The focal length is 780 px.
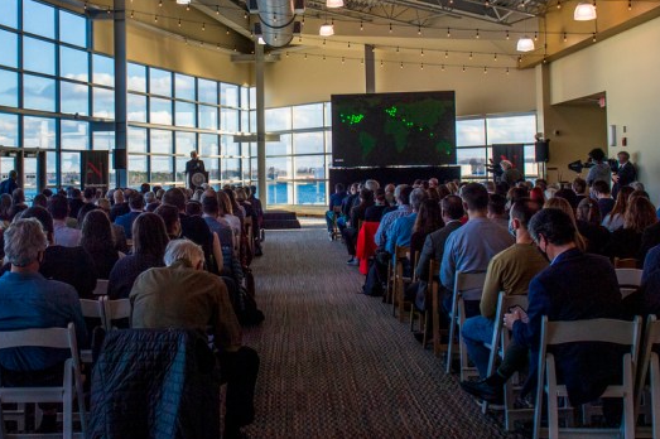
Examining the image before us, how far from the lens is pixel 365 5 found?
66.5 ft

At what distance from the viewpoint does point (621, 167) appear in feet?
44.1

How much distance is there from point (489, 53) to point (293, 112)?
6896 mm

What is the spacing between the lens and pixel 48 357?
353cm

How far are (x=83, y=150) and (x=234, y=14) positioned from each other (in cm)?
877

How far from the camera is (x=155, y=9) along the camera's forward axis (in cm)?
2016

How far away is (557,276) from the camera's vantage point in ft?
11.9

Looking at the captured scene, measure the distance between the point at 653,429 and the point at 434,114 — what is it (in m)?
15.0

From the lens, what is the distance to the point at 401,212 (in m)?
8.18

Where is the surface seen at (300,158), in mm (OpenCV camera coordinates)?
(-963, -2016, 25279)

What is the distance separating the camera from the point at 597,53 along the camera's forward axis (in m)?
17.0

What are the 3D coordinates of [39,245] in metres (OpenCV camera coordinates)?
(-1.36, 0.12, 3.57)

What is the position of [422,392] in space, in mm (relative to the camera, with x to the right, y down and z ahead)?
(553, 1050, 4978)

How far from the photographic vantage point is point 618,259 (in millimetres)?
5877

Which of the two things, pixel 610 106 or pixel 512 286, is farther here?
pixel 610 106

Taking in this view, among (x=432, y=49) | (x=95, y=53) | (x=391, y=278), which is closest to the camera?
(x=391, y=278)

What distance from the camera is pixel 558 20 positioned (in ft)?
58.0

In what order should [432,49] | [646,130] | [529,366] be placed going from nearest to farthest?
[529,366], [646,130], [432,49]

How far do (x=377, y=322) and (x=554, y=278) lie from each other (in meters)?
3.68

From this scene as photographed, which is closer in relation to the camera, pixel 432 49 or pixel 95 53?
pixel 95 53

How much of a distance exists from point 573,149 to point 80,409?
58.8ft

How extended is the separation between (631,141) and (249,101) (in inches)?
541

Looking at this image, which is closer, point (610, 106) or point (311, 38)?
point (610, 106)
